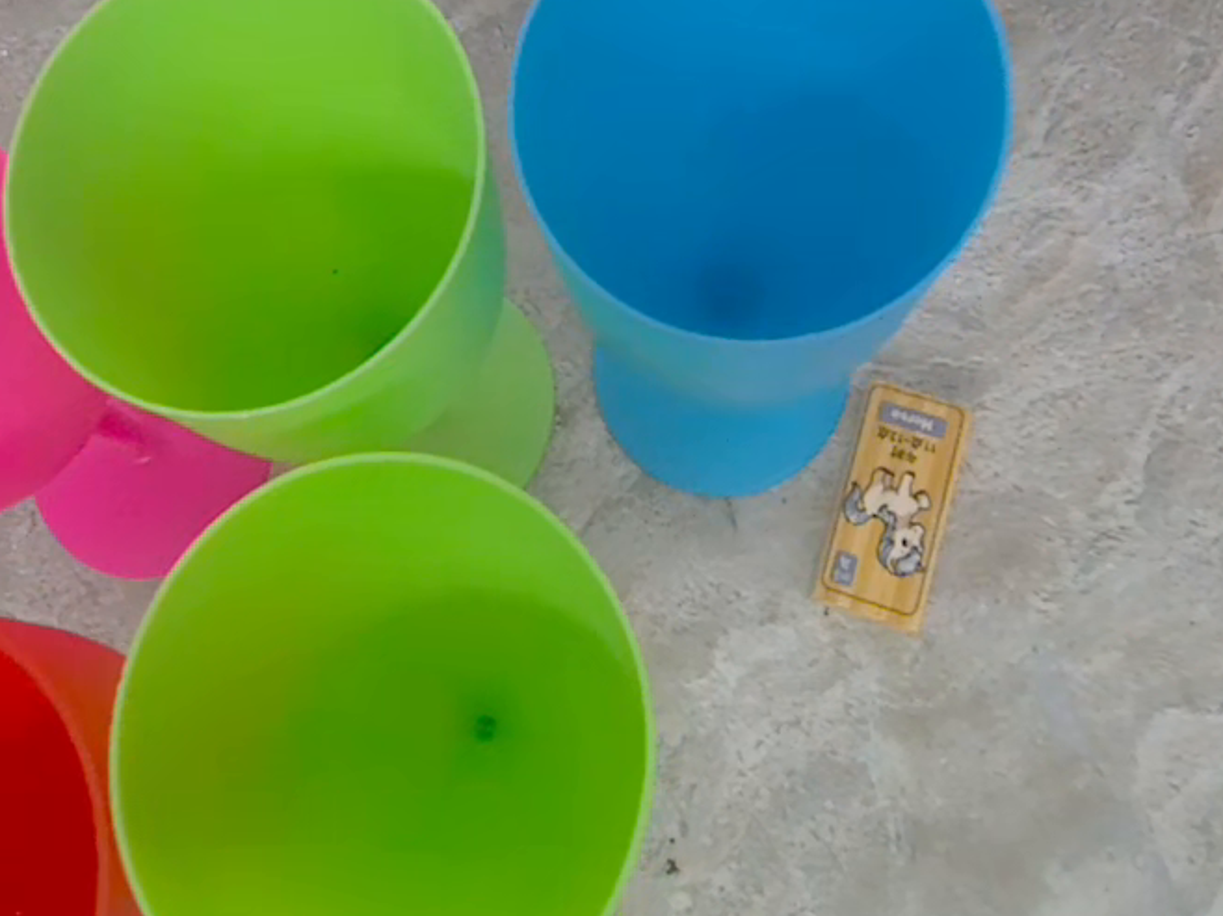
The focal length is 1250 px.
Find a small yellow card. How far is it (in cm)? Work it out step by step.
Pixel: (894, 504)
Edges: (863, 617), (921, 392)
Span in the image = sqrt((921 - 863)^2 + (617 - 392)^2) = 232 px
True span: about 6.0 cm
Depth = focal length * true span / span in the image = 1250 * 6.0 / 232 = 32.3 cm
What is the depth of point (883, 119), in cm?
26.0
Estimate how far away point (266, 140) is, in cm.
26.2
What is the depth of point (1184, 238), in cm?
36.5
